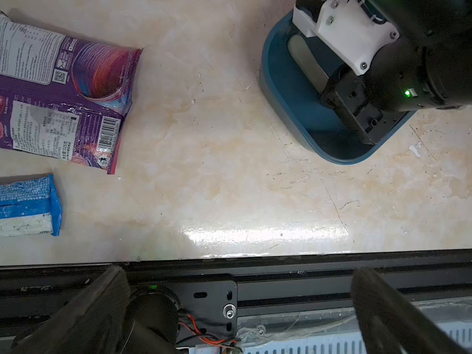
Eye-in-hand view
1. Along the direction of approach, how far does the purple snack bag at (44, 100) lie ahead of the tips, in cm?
17.4cm
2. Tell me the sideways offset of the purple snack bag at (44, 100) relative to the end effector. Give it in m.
left 0.192m
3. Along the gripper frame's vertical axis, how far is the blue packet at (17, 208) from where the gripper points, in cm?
down 7.5cm
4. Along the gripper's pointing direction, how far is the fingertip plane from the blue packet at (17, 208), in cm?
13.4cm
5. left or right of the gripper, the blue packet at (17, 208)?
left
